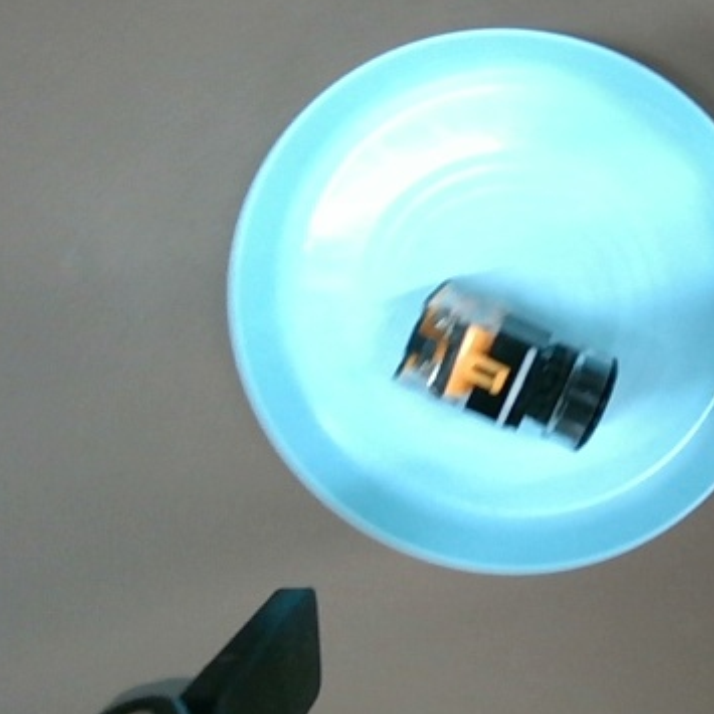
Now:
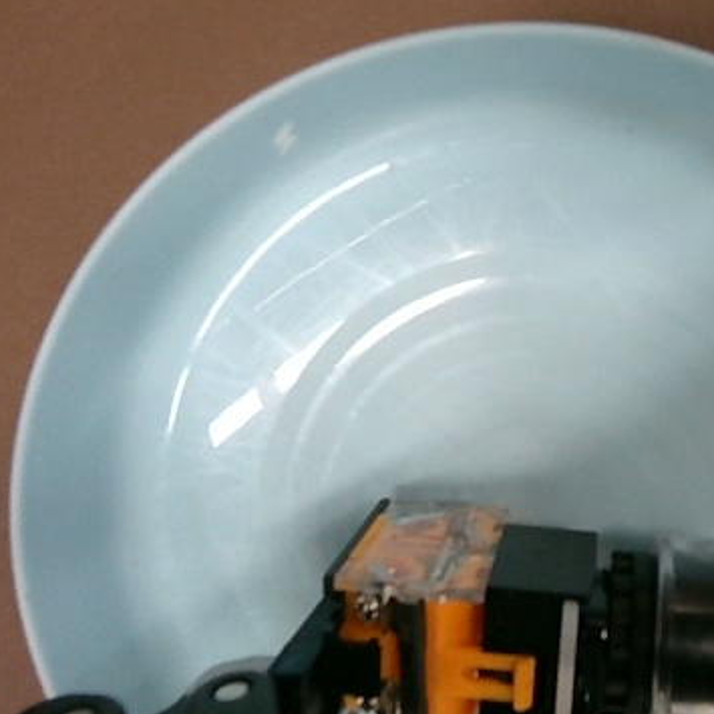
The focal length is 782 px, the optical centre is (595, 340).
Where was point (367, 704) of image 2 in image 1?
[417, 366]
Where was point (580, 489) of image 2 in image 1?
[541, 294]
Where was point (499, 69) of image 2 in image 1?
[552, 58]
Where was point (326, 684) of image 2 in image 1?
on the gripper
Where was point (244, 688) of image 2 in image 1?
on the gripper
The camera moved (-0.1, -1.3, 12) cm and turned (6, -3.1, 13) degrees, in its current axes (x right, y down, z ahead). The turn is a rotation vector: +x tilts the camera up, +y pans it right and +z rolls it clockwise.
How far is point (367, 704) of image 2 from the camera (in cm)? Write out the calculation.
Same point in image 1: (417, 366)
Lens distortion: small
Corrected for the turn = (417, 366) rotated by (-6, 3.1, -13) degrees = (479, 482)
Shift in y = 482 - 704 = -222 px
Pixels from centre = 482 - 340 = 142 px
Depth = (focal length * move down - pixels from centre * move ahead) / shift = (782 * (-1.3) - 142 * 12) / (-222) = (-1016.6 - 1704) / (-222) = -2720.6 / (-222) = 12.3 cm
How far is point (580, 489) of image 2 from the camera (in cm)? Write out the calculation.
Same point in image 1: (541, 294)
Lens distortion: small
Corrected for the turn = (541, 294) rotated by (-6, 3.1, -13) degrees = (583, 384)
Shift in y = 384 - 489 = -105 px
Pixels from centre = 384 - 340 = 44 px
Depth = (focal length * move down - pixels from centre * move ahead) / shift = (782 * (-1.3) - 44 * 12) / (-105) = (-1016.6 - 528) / (-105) = -1544.6 / (-105) = 14.7 cm
